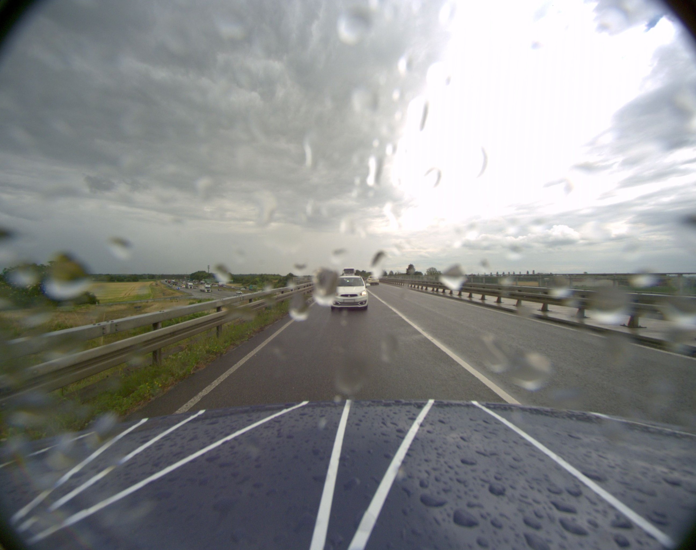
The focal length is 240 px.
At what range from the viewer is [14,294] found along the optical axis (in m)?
63.6

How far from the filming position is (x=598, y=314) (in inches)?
257

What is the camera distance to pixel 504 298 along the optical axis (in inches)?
412

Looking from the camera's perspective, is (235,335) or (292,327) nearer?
(235,335)

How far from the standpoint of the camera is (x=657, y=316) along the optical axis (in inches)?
206

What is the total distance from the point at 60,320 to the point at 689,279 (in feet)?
269

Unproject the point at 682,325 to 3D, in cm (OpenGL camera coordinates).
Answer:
(664, -96, -488)

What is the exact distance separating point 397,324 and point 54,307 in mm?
92525

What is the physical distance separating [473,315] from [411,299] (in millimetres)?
6005

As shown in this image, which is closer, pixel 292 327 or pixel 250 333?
pixel 250 333

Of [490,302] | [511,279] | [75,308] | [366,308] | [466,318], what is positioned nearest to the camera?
[466,318]

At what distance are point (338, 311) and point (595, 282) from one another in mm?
10735

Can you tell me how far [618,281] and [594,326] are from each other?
4.41m

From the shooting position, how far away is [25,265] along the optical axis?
6740 centimetres

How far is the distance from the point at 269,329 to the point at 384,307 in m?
6.08

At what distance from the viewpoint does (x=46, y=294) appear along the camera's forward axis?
68817 mm

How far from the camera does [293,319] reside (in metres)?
9.12

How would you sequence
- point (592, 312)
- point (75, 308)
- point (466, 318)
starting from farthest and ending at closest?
1. point (75, 308)
2. point (466, 318)
3. point (592, 312)

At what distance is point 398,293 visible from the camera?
20.3 m

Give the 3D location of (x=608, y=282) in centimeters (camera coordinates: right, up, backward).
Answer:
(1005, -18, -947)

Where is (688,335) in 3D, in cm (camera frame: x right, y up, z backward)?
(790, -134, -570)

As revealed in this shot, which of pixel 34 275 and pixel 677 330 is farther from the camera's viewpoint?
pixel 34 275

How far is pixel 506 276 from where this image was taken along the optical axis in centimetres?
1583
